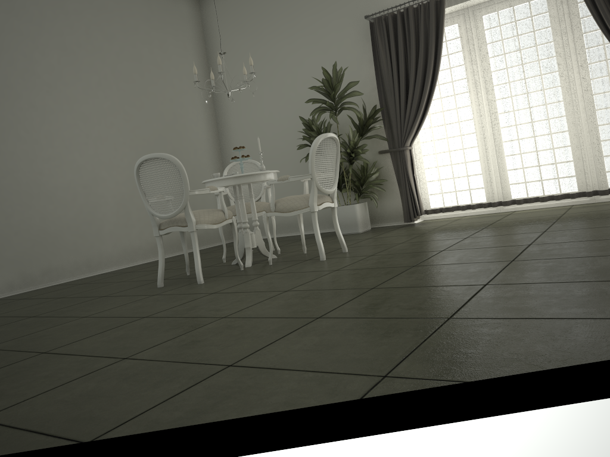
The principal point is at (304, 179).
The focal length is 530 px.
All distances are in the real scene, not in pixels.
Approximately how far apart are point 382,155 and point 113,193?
11.2 feet

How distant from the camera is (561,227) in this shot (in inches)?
165

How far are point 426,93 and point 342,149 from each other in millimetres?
1461

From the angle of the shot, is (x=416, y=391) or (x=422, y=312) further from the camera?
(x=422, y=312)

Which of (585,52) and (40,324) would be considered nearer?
(40,324)

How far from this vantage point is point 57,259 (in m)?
5.79

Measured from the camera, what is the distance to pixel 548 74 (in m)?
5.66

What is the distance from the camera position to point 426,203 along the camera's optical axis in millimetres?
6407

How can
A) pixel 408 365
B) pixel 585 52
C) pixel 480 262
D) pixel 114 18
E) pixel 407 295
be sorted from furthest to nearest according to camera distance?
pixel 114 18 → pixel 585 52 → pixel 480 262 → pixel 407 295 → pixel 408 365

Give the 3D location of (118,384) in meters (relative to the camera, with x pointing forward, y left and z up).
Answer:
(1.87, 0.67, -0.73)

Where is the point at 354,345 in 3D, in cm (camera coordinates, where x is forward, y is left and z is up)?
(192, -18, -61)

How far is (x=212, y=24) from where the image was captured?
8.21 metres

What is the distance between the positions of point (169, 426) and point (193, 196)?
6.35 m

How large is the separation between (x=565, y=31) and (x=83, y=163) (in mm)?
5553

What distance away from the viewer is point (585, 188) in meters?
5.48

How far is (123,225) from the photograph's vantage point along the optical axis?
6.57 meters

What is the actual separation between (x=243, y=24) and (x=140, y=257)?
373 centimetres

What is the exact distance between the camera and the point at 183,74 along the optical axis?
308 inches

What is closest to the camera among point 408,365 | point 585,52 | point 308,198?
point 408,365

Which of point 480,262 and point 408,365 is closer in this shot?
point 408,365

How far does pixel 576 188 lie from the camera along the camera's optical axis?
5564 mm

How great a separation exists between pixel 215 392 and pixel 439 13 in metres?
5.49

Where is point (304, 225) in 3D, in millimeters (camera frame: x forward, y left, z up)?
(7505, 13, -671)
